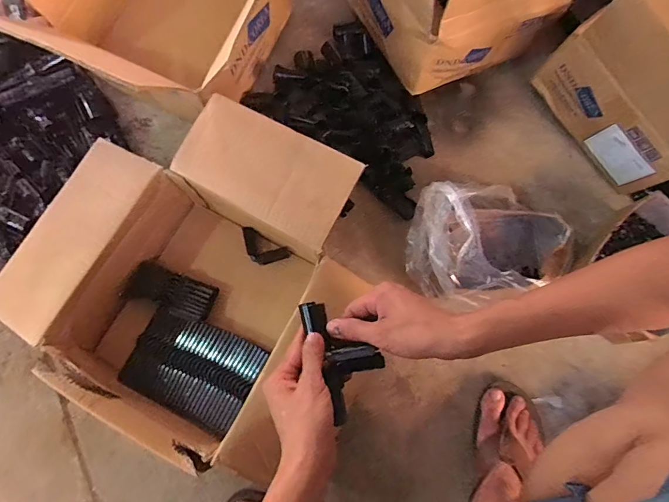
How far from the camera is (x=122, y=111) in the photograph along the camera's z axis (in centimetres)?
80.5

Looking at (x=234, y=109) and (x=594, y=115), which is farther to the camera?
(x=594, y=115)

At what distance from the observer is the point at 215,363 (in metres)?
0.657

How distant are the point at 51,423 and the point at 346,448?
1.545 ft

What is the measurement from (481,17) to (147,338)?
713 mm

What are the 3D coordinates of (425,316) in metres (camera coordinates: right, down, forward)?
(0.090, 0.064, 0.419)

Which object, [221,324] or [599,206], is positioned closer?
[221,324]

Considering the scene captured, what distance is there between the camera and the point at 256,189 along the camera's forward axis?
2.000ft

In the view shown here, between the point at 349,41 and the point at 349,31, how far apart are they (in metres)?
0.022

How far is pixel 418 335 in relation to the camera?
41.8 centimetres

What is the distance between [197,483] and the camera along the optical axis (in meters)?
0.663

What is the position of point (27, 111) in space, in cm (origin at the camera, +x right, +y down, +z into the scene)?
(-54.4, -24.8, 75.7)

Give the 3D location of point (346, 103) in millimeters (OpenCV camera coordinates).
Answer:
(20, -255, 739)

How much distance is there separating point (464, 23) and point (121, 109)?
62.3 cm

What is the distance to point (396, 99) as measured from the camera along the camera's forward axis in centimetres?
77.0

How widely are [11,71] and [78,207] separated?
360 mm

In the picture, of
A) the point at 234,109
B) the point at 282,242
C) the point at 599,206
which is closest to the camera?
the point at 234,109

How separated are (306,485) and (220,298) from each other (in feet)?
1.277

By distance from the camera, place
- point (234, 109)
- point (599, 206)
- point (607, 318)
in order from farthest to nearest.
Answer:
point (599, 206) > point (234, 109) > point (607, 318)

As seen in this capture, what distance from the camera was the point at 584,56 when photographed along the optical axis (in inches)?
26.26

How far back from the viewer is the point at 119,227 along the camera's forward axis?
62.5cm

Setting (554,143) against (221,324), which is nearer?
(221,324)

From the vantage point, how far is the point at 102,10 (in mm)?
754
